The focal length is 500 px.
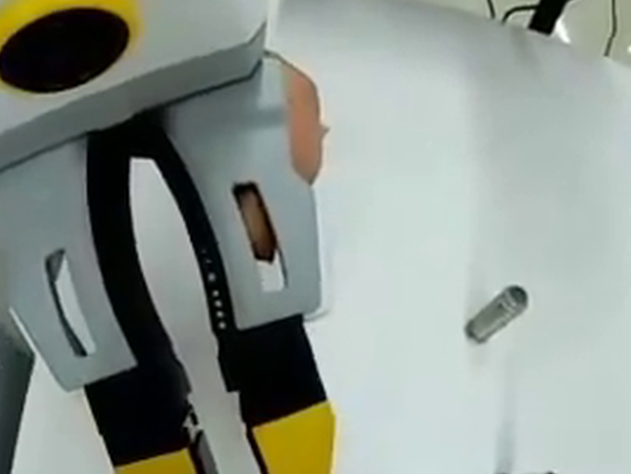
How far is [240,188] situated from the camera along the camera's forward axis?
11.9cm

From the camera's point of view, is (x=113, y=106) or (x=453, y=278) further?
(x=453, y=278)

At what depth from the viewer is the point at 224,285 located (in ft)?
0.38

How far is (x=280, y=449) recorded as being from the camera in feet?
0.37

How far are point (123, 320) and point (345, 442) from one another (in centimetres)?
17.9

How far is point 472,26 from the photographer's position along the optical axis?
455 mm

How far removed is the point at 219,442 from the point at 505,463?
6.53 inches

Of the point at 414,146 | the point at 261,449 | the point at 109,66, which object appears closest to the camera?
the point at 109,66

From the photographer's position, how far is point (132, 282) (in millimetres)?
119

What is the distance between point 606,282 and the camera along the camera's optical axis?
32.3 centimetres

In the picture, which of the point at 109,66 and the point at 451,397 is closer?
the point at 109,66

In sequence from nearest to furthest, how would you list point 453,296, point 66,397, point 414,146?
1. point 66,397
2. point 453,296
3. point 414,146

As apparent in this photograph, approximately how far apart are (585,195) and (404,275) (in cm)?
18.3

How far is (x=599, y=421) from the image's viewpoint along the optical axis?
10.66 inches

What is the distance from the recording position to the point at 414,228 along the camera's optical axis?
1.062 feet

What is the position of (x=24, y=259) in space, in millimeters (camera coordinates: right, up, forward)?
(-71, -3, 107)

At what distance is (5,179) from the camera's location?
0.10m

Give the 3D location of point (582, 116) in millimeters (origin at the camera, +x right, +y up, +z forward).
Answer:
(250, 122, 411)

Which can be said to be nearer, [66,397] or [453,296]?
[66,397]

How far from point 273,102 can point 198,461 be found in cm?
9.0

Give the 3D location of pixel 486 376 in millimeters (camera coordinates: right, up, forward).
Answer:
(105, -80, 278)

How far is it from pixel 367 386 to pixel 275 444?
0.16 metres

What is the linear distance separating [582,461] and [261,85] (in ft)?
0.94
